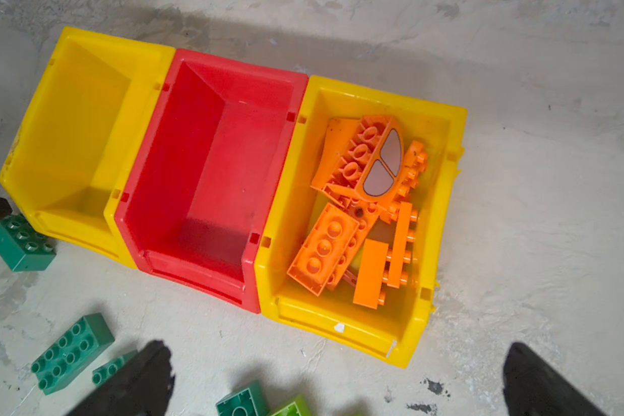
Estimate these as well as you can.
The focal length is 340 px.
With respect to the fingertips, the yellow bin @ 384,331 shows up on the right side of the frame.
Measured against the red container @ 199,190, the teal brick @ 58,365 falls to the left in the image.
The yellow bin @ 384,331 is the target; the vertical direction the red container @ 199,190 needs to travel in the image is down.
The vertical direction in the picture that takes the red container @ 199,190 to the teal brick @ 58,365 is down.
